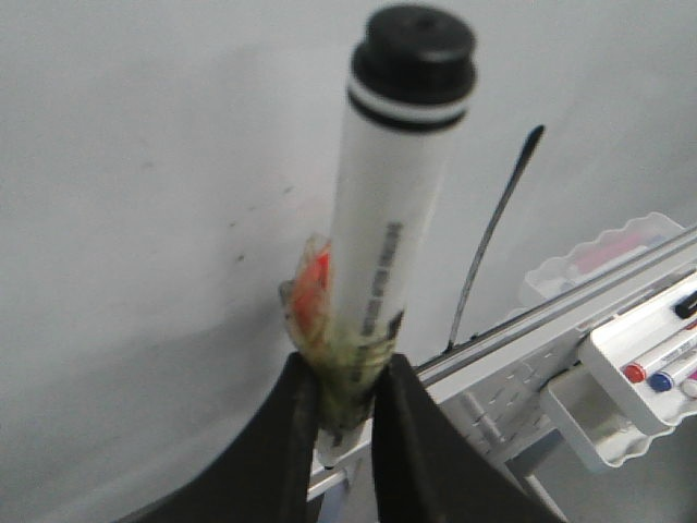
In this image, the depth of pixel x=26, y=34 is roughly 7.1 cm.
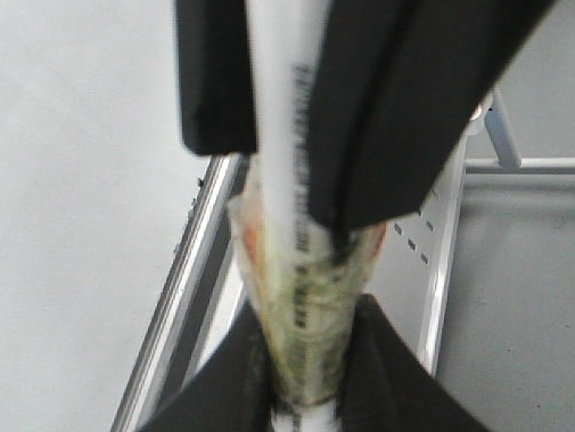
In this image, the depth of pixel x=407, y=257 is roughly 58.3 cm.
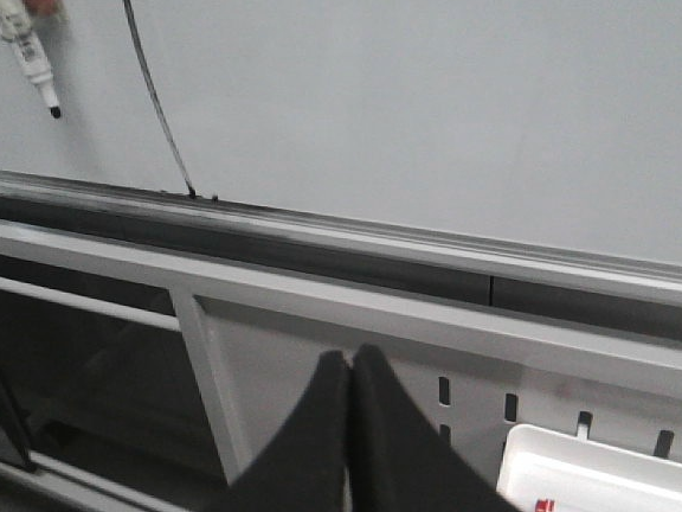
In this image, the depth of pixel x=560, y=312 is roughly 29.6 cm.
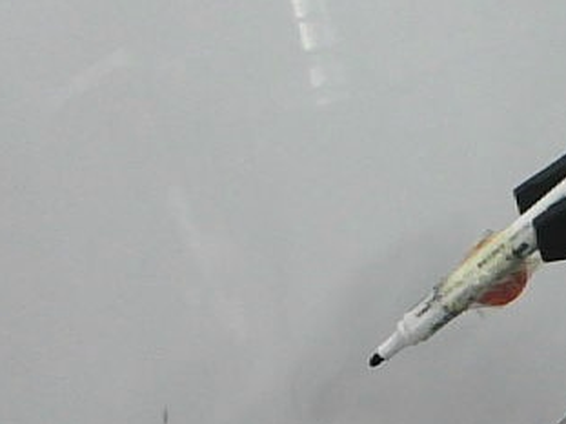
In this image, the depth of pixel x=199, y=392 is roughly 37.2 cm.
